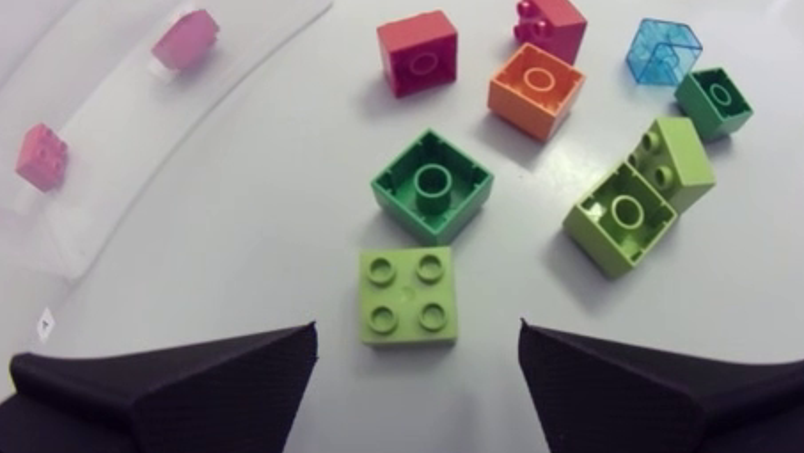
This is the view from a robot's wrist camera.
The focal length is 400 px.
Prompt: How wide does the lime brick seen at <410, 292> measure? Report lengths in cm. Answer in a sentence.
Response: The real width of the lime brick seen at <410, 292> is roughly 3.2 centimetres.

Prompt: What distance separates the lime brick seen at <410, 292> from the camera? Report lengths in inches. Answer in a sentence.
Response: Looking through the camera, the lime brick seen at <410, 292> is about 5.1 inches away.

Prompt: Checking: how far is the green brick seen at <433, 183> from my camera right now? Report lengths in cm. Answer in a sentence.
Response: The depth of the green brick seen at <433, 183> is 15.2 centimetres.

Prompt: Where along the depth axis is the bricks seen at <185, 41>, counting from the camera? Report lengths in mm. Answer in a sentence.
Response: From the viewpoint of this photo, the bricks seen at <185, 41> is 195 millimetres away.

